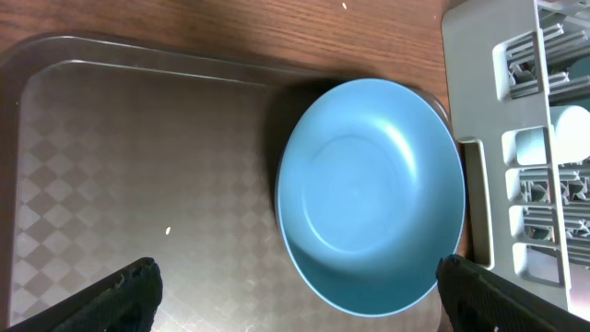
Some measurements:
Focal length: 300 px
[request] Please report the distance between the lens and the spot at (28, 131).
[reply] 0.198 metres
[request] Of the two, the spot at (174, 43) and the spot at (425, 255), which one is farther back?
[reply] the spot at (425, 255)
[request] I want to know how far the spot at (347, 274) is from the camera.
[reply] 0.283 metres
[request] the depth at the spot at (468, 278)?
[reply] 0.080 metres
[request] At what distance from the camera does the spot at (572, 254) appear?
[reply] 0.358 metres
